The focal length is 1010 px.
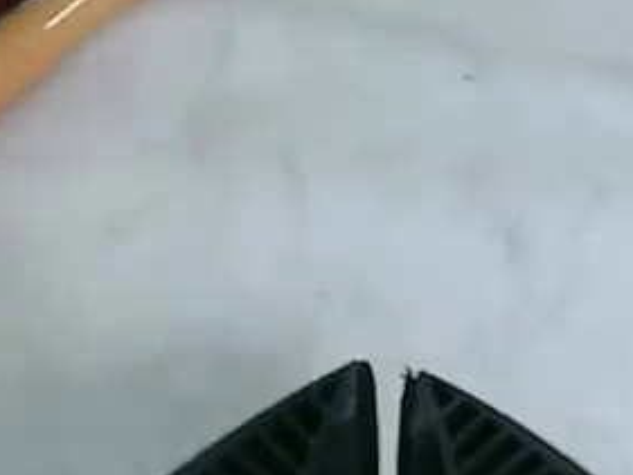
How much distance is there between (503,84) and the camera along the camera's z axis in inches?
7.23

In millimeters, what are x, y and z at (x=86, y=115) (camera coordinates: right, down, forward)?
(-40, -21, 186)

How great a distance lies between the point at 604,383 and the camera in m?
0.165

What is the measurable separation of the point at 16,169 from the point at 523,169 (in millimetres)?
88

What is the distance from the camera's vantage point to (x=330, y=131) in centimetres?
18.3

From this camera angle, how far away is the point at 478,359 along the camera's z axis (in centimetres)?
16.8

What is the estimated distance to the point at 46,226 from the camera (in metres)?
0.180

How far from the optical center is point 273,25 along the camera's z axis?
190 mm

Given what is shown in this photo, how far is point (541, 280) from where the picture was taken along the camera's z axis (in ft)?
0.563

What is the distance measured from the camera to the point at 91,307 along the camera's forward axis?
175 mm

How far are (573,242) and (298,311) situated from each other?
0.049 meters

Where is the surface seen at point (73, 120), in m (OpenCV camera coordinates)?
(-0.042, -0.021, 0.186)

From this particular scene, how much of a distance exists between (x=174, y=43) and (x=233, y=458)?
9.8 centimetres

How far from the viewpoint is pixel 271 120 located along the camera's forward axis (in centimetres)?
18.4

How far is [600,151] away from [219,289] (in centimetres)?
7.1

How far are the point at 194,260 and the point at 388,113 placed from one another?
0.043 m

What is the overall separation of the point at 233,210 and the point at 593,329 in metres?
0.065

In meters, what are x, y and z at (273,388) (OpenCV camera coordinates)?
(-0.007, 0.025, 0.168)
